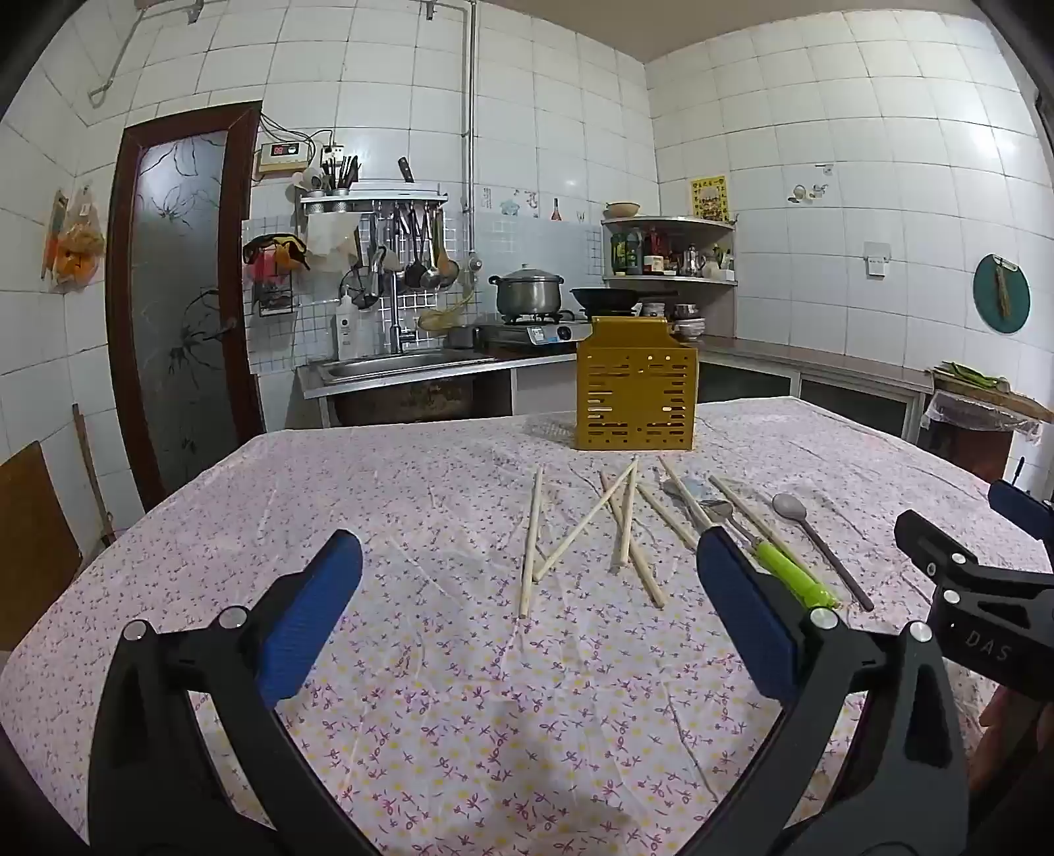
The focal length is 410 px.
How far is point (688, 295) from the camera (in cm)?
221.6
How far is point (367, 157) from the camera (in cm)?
130.3
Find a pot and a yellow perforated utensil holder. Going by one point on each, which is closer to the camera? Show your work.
Pot: at (528, 290), depth ≈ 142.7 cm
Yellow perforated utensil holder: at (638, 378), depth ≈ 48.3 cm
Compare the depths: 48.3 < 142.7
Closer to the camera: yellow perforated utensil holder
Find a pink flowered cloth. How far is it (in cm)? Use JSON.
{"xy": [598, 723], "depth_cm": 14.8}
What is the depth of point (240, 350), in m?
1.234
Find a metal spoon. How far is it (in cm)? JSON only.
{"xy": [788, 506], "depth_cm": 31.5}
